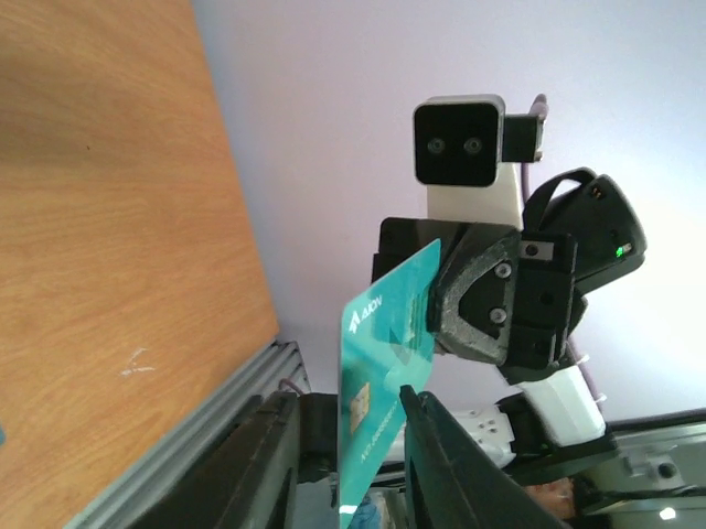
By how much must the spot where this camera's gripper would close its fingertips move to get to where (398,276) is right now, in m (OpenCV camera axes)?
(0.013, -0.030, 0.027)

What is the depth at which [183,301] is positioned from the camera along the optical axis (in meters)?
0.501

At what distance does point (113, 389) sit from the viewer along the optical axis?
1.206 ft

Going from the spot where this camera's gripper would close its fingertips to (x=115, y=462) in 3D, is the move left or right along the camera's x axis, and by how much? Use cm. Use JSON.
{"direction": "left", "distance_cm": 19.3}

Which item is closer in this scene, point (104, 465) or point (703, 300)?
point (104, 465)

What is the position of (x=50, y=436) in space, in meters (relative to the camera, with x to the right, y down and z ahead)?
(-0.212, 0.124, 0.302)

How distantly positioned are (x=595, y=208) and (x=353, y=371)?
234 millimetres

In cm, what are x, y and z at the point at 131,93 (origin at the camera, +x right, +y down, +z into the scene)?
(-25.1, -19.4, 49.4)

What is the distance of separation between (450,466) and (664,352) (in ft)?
2.780

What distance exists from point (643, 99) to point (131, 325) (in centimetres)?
78.3

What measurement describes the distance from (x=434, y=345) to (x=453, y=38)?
0.687m

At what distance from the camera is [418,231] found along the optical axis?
20.8 centimetres

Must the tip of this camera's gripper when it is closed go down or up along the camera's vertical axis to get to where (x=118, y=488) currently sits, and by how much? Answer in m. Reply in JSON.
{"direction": "down", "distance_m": 0.152}

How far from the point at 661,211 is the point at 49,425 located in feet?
2.738

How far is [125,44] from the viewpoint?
50.5 cm

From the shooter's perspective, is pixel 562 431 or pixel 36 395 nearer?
pixel 36 395

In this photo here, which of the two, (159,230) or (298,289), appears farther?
(298,289)

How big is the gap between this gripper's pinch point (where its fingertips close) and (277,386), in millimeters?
634

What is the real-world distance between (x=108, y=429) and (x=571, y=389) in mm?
408

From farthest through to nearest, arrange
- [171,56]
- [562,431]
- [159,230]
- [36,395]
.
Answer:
[171,56] → [159,230] → [562,431] → [36,395]

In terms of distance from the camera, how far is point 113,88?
464 millimetres

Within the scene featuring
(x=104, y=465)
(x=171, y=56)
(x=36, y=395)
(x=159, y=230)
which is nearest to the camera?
(x=36, y=395)

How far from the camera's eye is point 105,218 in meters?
0.406

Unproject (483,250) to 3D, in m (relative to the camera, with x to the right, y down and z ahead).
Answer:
(0.055, -0.004, 0.176)

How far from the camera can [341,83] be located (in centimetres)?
74.0

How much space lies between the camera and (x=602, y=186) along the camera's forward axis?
267 mm

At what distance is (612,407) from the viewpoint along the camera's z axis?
744 mm
